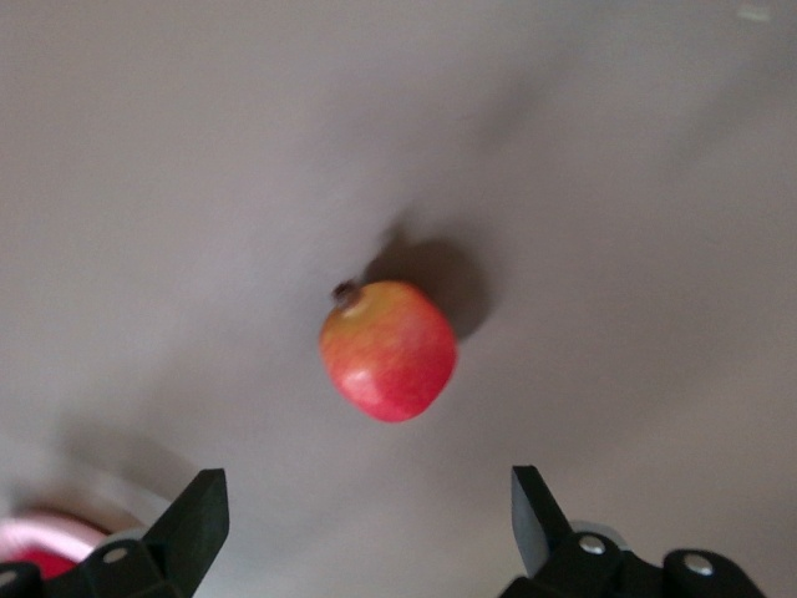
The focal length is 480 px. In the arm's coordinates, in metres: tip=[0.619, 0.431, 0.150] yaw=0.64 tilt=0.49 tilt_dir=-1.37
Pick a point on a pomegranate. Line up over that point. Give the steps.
Pomegranate: at (389, 351)
Where the gripper would land: (418, 324)
Offset right in the image ≈ -0.012 m
Offset up in the image ≈ -0.008 m
Image right, in the arm's axes = (cos(yaw), sin(yaw)) = (cos(0.64), sin(0.64)) = (0.802, 0.597)
Image up, in the arm's axes = (-sin(yaw), cos(yaw)) = (-0.597, 0.802)
Move = offset right × image right + offset up × image up = -0.012 × (0.802, 0.597) + (-0.008) × (-0.597, 0.802) = (-0.005, -0.014) m
Target = tip + move = (0.619, 0.431) + (-0.005, -0.014) = (0.614, 0.417) m
Distance to move = √((-0.005)² + (-0.014)²) = 0.015 m
Lined up before moving (within 0.02 m)? 0.015 < 0.02, so yes
